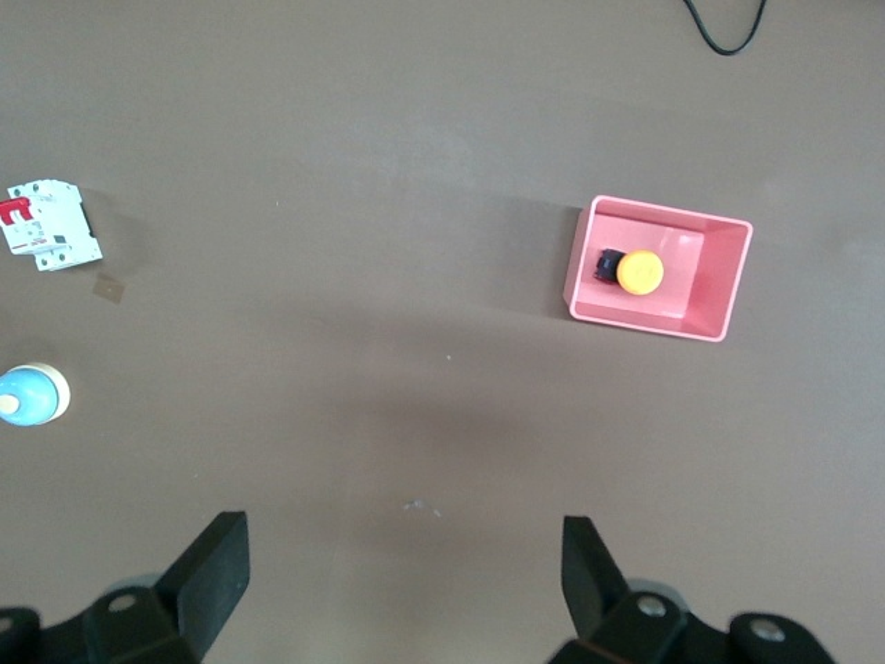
Operator: I'm wondering whether the yellow button at pixel [640, 269] is less wide than 7.9 cm.
Robot: yes
Operator: what's the real distance the pink box at pixel [701, 248] to the yellow button at pixel [640, 269]
Use centimetres.
Robot: about 12.1 cm
Operator: Which of the pink box at pixel [701, 248] and the yellow button at pixel [640, 269] is at the greater distance from the camera?
Robot: the pink box
